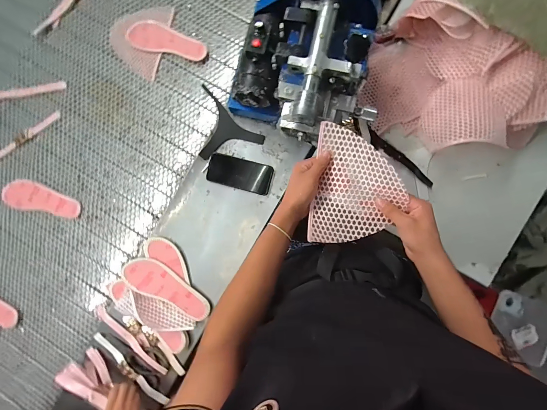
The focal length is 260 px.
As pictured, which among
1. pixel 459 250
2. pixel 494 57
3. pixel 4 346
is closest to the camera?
pixel 494 57

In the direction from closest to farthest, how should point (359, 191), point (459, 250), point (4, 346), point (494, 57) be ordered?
point (359, 191) < point (494, 57) < point (459, 250) < point (4, 346)

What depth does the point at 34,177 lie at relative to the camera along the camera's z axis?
2.428ft

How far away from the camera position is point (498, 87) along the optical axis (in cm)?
56.0

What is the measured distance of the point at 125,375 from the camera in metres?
0.661

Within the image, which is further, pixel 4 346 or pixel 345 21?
pixel 4 346

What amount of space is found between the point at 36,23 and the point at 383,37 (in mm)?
965

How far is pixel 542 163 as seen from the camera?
24.39 inches

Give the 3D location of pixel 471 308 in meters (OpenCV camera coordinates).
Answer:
(0.277, 0.145, 0.363)

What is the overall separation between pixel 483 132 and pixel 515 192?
187mm

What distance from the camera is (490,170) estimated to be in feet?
2.076

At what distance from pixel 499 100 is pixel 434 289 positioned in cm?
45.7

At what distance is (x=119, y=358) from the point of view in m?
0.678

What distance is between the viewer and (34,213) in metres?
0.740

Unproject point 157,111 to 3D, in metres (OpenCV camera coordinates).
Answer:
(-0.326, -0.262, 0.731)

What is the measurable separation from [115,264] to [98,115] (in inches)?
16.70

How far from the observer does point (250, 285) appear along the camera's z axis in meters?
0.375

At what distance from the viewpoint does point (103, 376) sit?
2.158ft

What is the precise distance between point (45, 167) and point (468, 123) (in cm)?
110.8

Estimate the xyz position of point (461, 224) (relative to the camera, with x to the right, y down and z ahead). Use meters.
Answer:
(0.470, 0.048, 0.648)

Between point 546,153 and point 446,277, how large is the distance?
509 millimetres
